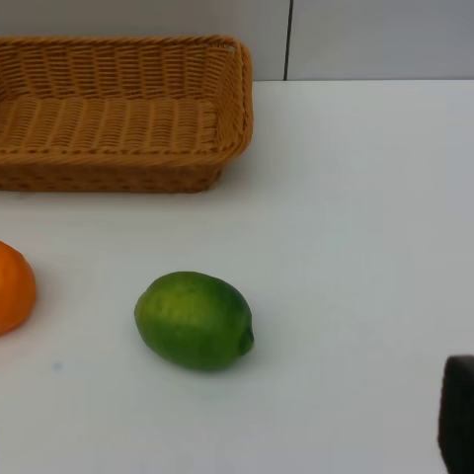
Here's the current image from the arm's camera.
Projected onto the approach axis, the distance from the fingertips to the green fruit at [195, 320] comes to 0.238 metres.
